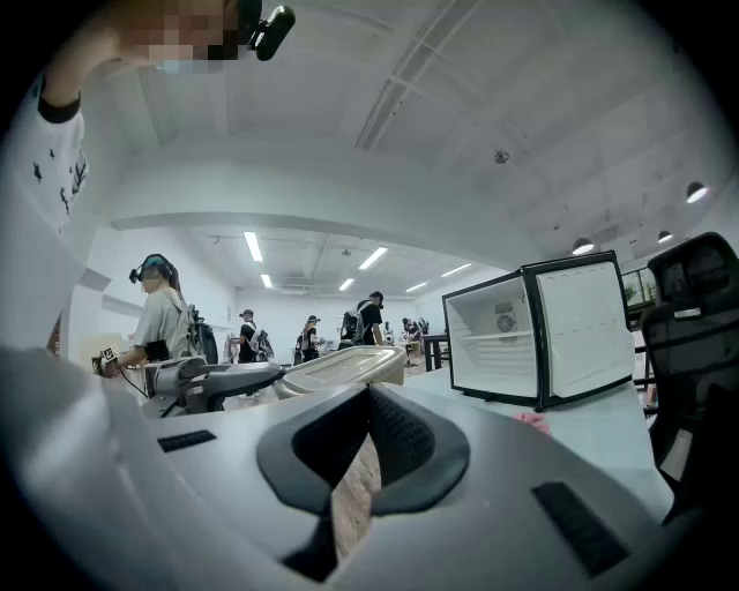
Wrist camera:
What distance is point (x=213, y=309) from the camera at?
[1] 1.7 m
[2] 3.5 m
[2] 3.5 m
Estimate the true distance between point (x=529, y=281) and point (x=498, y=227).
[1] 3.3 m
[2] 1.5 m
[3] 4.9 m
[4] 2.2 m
[1] 3.3 m
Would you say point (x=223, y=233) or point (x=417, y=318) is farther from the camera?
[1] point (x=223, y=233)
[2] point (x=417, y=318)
[2] point (x=417, y=318)
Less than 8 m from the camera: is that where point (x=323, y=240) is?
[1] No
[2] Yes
[2] Yes
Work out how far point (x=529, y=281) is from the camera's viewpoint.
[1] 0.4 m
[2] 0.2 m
[1] 0.4 m
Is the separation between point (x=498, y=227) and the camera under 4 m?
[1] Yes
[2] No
[1] Yes
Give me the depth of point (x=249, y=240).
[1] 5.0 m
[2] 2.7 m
[2] 2.7 m
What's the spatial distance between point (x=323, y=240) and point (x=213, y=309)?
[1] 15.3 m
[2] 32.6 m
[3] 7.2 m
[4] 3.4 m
[4] 3.4 m
